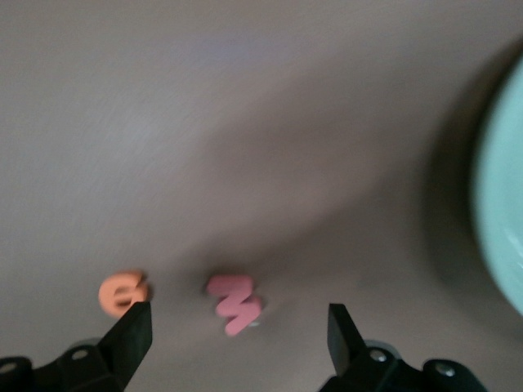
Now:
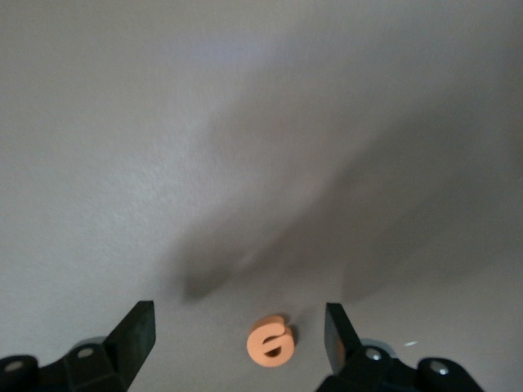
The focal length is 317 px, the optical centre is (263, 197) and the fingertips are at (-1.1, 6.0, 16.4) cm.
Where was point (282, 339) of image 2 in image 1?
[133, 292]
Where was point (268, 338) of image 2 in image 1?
[119, 288]
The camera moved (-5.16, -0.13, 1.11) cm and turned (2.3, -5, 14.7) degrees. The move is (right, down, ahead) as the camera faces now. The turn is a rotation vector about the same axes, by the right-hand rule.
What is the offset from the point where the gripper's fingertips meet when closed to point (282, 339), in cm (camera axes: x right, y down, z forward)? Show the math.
Same point in image 1: (133, 292)
Lens distortion: small
Without the rotation = (133, 292) rotated by (-2.3, 5, -14.7) degrees = (192, 329)
Shift in x = 192 - 282 = -90 px
Pixels from centre = 192 - 263 = -71 px
Depth = (focal length * move right - pixels from centre * move ahead) / shift = (317 * (-5.16) - (-71) * 1.11) / (-90) = (-1635.72 - (-78.81)) / (-90) = -1556.91 / (-90) = 17.3 cm
Right of the camera = (x - centre x) * depth / focal length = (282 - 263) * 17.3 / 317 = 1.0 cm
Down from the camera = (y - centre y) * depth / focal length = (339 - 197) * 17.3 / 317 = 7.7 cm
Offset = (right, down, depth) - fingertips = (1.0, 7.7, 17.3) - (-1.1, 6.0, 16.4) = (2.1, 1.7, 0.9) cm
Between the fingers? no
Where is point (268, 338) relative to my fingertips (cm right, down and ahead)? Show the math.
Same point in image 1: (119, 288)
Lens distortion: small
Without the rotation = (119, 288) rotated by (-2.3, 5, -14.7) degrees = (178, 328)
Shift in x = 178 - 268 = -90 px
Pixels from centre = 178 - 263 = -85 px
Depth = (focal length * move right - pixels from centre * move ahead) / shift = (317 * (-5.16) - (-85) * 1.11) / (-90) = (-1635.72 - (-94.35)) / (-90) = -1541.37 / (-90) = 17.1 cm
Right of the camera = (x - centre x) * depth / focal length = (268 - 263) * 17.1 / 317 = 0.3 cm
Down from the camera = (y - centre y) * depth / focal length = (338 - 197) * 17.1 / 317 = 7.6 cm
Offset = (right, down, depth) - fingertips = (0.3, 7.6, 17.1) - (-1.1, 6.0, 16.4) = (1.4, 1.6, 0.7) cm
Between the fingers? no
